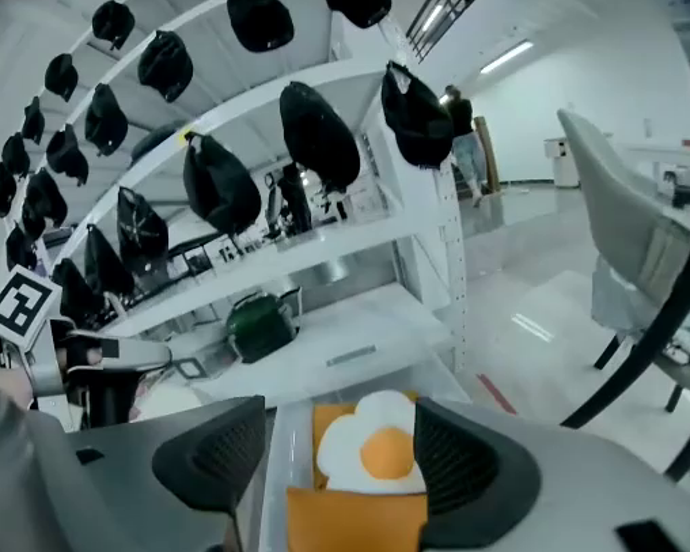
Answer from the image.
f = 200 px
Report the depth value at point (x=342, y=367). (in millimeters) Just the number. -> 659
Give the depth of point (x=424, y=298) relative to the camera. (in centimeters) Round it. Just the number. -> 108
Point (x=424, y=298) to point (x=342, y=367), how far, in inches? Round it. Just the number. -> 25
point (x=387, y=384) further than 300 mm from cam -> yes
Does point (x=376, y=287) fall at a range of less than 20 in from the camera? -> no
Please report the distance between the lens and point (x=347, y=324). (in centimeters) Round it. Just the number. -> 92
